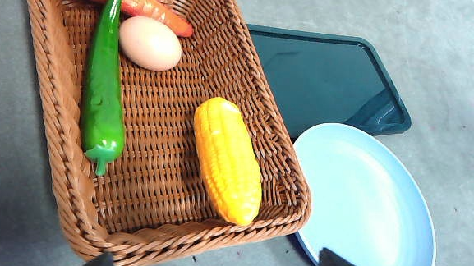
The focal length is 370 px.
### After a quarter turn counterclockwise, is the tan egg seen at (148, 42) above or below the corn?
Below

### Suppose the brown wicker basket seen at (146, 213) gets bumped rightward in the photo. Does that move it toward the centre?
Yes

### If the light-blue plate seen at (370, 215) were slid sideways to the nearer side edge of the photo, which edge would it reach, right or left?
Right

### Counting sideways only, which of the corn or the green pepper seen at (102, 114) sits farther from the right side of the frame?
The green pepper

